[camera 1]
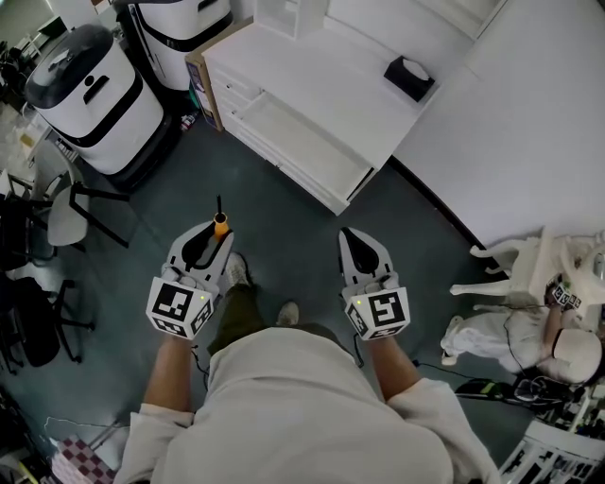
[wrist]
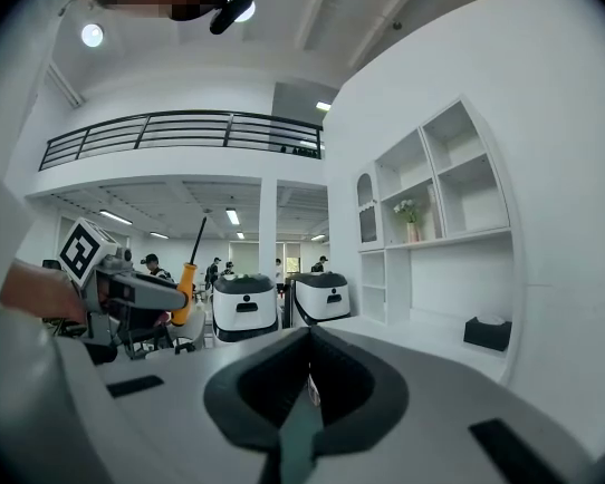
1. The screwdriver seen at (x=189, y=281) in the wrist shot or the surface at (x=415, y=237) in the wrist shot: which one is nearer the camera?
the screwdriver seen at (x=189, y=281) in the wrist shot
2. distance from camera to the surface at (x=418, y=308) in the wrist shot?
~0.96 m
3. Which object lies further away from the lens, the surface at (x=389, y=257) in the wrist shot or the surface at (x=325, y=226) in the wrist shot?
the surface at (x=325, y=226) in the wrist shot
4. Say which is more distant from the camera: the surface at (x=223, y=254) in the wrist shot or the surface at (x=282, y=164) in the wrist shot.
the surface at (x=223, y=254) in the wrist shot
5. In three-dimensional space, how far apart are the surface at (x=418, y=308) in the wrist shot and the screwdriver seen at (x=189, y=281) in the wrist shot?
~1.27 m
